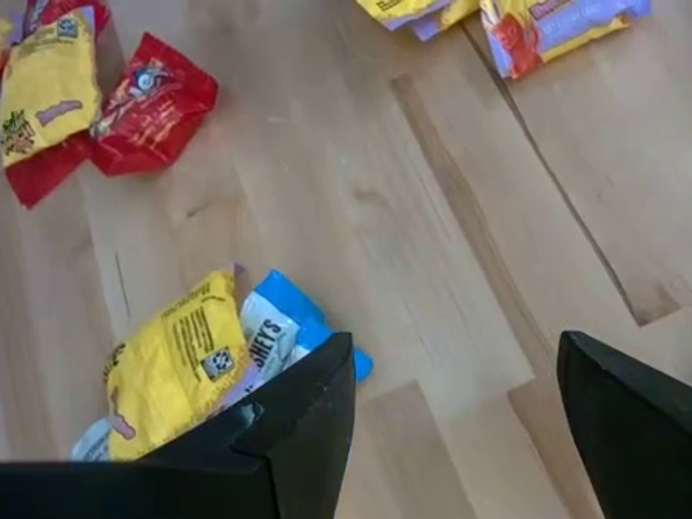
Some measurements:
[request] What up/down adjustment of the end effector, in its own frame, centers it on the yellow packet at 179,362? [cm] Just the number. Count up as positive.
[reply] -4.7
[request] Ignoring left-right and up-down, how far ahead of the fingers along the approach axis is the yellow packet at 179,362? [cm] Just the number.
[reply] 7.8
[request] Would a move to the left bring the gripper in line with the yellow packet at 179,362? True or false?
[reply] True
